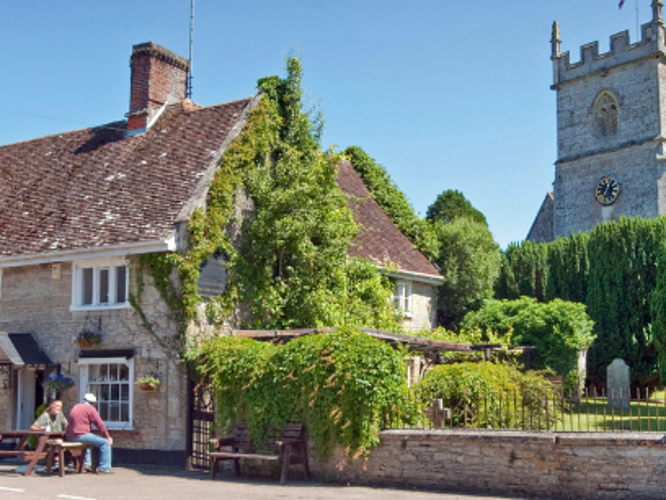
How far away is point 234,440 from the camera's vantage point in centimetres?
1682

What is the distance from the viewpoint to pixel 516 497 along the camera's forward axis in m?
12.7

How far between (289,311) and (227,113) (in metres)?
5.39

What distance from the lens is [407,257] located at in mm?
25819

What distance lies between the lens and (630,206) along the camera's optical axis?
4600 cm

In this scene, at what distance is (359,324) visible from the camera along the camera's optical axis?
20966mm

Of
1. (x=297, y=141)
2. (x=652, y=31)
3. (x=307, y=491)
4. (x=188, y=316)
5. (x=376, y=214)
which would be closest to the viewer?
(x=307, y=491)

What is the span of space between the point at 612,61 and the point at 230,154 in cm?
3402

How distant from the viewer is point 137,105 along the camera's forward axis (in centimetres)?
2410

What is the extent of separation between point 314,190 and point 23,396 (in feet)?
27.2

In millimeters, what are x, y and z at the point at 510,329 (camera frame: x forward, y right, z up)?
(25249, 5171, -2318)

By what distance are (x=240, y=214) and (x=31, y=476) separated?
6.87 metres

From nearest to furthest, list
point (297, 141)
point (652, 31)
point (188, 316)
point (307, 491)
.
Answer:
point (307, 491) < point (188, 316) < point (297, 141) < point (652, 31)

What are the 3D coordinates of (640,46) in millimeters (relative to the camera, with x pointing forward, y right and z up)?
(46078, 16759, 11098)

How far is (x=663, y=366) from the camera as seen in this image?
73.2 feet

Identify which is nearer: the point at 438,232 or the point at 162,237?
the point at 162,237

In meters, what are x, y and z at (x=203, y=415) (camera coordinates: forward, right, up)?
(18.16, -2.58, -3.34)

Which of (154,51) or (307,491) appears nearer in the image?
(307,491)

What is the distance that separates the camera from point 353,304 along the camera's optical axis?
20.9 metres

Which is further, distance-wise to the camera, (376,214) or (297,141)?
(376,214)

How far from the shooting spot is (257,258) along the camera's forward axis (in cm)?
2008

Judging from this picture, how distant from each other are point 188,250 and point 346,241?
4.01 metres

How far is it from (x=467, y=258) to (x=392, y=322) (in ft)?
24.8
